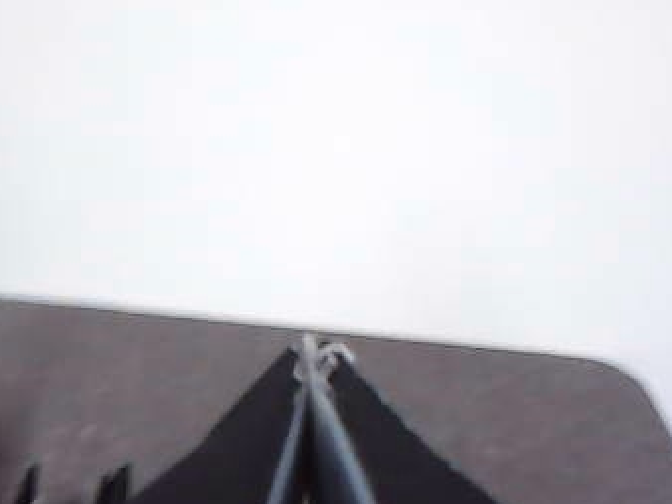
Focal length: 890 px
Operator: the camera and the point at (319, 376) more than 300 mm apart?
Robot: No
Operator: Distance of the point at (299, 109) from camera < 1600 mm?
Robot: Yes
Operator: Let me know the depth of the point at (633, 172). I need it in millimetres.
Robot: 873
Operator: Any idea how far the point at (582, 30) is from the point at (309, 125), in millimetres?
Robot: 266
Operator: What's the camera depth reading for the point at (582, 30), in millimetres?
Robot: 809
Operator: What's the range from the camera to the point at (36, 271), in millimetres?
Robot: 921
Operator: I want to know how far the point at (8, 400) is from the camera. I need it in millimetres.
Robot: 778
Operator: Please compute the straight-line distance between the point at (36, 271) and the point at (299, 109). I need it in millimetres.
Robot: 326
